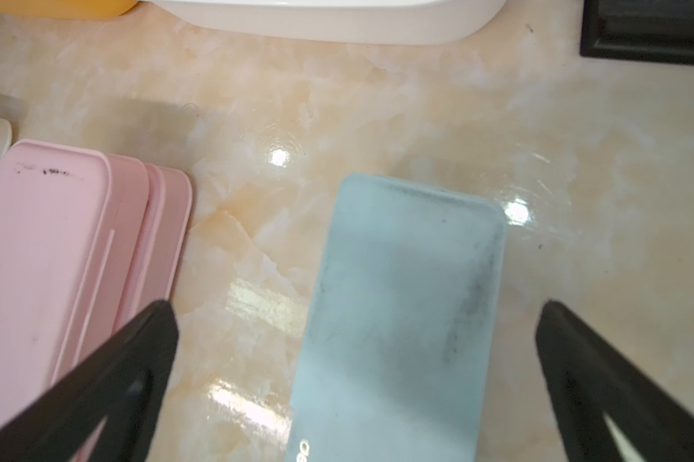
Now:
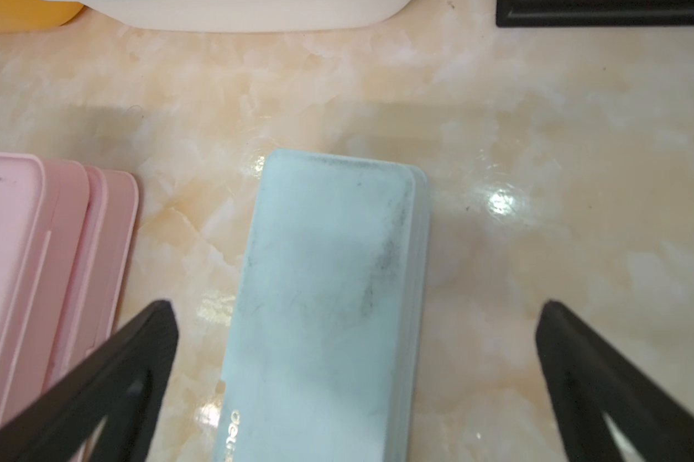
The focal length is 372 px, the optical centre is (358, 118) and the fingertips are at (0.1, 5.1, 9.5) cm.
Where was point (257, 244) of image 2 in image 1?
[331, 270]
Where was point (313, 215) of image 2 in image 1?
[391, 248]
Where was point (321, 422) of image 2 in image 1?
out of view
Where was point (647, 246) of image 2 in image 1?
out of view
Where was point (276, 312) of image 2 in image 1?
[350, 344]
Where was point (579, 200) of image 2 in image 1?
[666, 251]
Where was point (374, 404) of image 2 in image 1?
[461, 447]
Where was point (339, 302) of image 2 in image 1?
[419, 342]
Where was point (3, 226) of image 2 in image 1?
[69, 221]
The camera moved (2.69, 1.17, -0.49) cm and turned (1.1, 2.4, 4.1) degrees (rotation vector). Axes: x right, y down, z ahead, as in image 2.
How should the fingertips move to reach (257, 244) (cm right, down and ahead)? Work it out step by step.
Match in image 1: (331, 270)
Lens distortion: small
Without the rotation = (331, 270) rotated by (-1.1, -2.4, -4.1) degrees = (326, 281)
Disparity in x = 326 − 257 = 69 px
Pixels from centre = 326 − 358 = -32 px
Depth = (focal length × move right − pixels from centre × move ahead) / disparity = (372 × 2.69 − (-32) × (-0.49)) / 69 = (1000.68 − 15.68) / 69 = 985 / 69 = 14.3 cm
Right of the camera ≈ -3.9 cm
Down from the camera ≈ 4.5 cm
Offset = (right, down, depth) − fingertips = (-3.9, 4.5, 14.3) − (0.1, 5.1, 9.5) = (-4.0, -0.6, 4.8) cm
Between the fingers? no
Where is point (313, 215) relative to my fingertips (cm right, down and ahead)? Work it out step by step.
Match in image 1: (391, 248)
Lens distortion: small
Without the rotation = (391, 248) rotated by (-1.1, -2.4, -4.1) degrees = (385, 253)
Disparity in x = 385 − 313 = 72 px
Pixels from centre = 385 − 358 = 27 px
Depth = (focal length × move right − pixels from centre × move ahead) / disparity = (372 × 2.69 − 27 × (-0.49)) / 72 = (1000.68 − (-13.23)) / 72 = 1013.91 / 72 = 14.1 cm
Right of the camera ≈ -1.7 cm
Down from the camera ≈ 3.4 cm
Offset = (right, down, depth) − fingertips = (-1.7, 3.4, 14.1) − (0.1, 5.1, 9.5) = (-1.8, -1.7, 4.6) cm
Between the fingers? no
